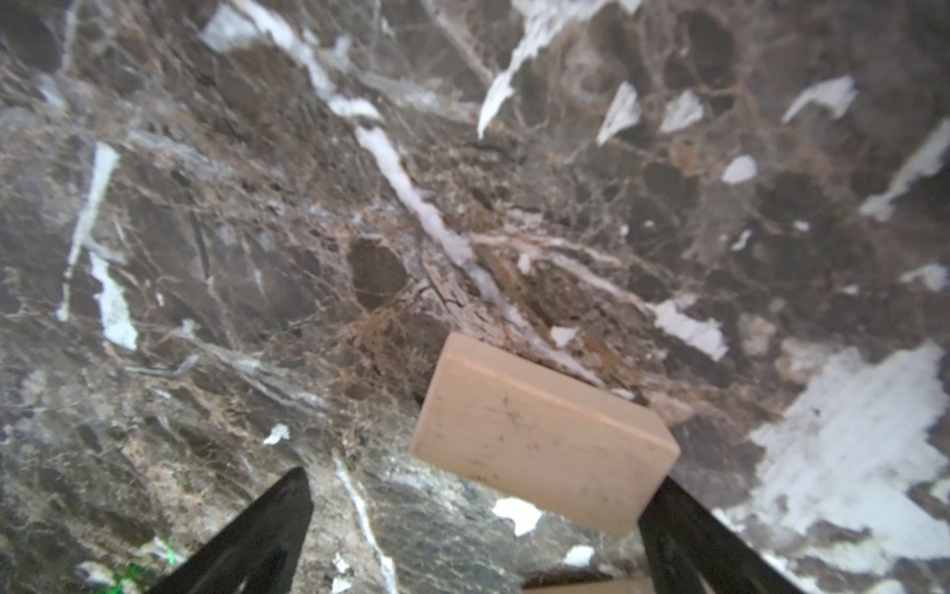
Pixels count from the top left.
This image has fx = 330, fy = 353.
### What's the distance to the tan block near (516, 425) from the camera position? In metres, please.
That's 0.079 m.

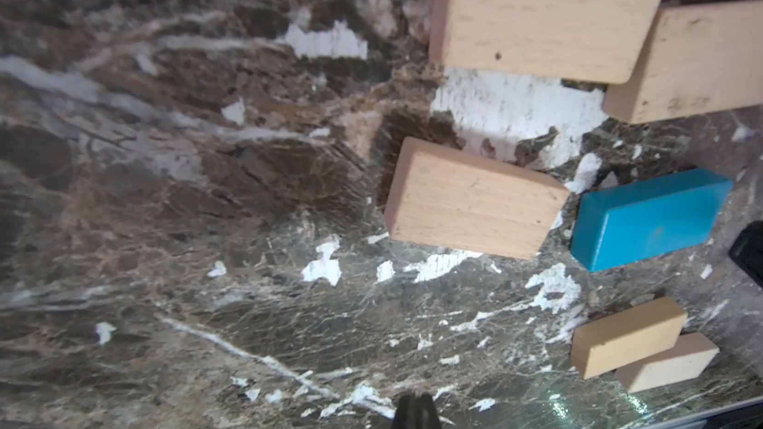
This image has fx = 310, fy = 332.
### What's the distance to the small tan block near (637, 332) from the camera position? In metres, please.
That's 0.169 m.

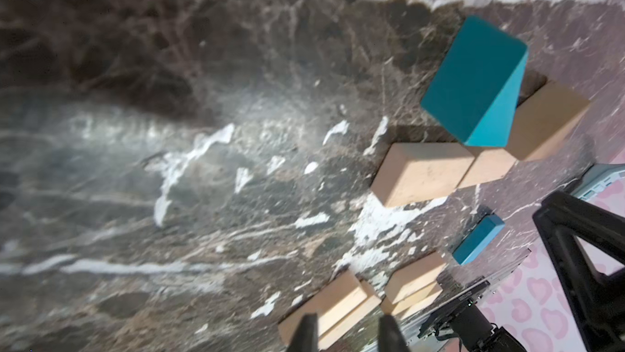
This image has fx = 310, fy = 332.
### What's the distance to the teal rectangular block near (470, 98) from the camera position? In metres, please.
That's 0.123 m.

